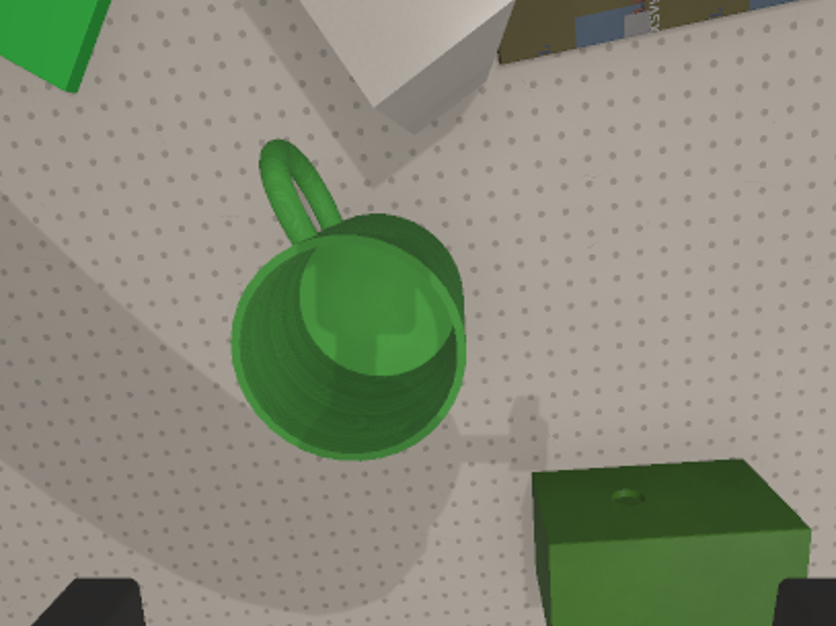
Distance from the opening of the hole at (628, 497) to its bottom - 0.4 cm
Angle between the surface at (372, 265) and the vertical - 90 degrees
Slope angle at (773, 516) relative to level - 90 degrees
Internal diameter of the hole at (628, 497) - 1.5 cm
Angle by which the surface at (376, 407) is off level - 90 degrees
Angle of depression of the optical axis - 77 degrees
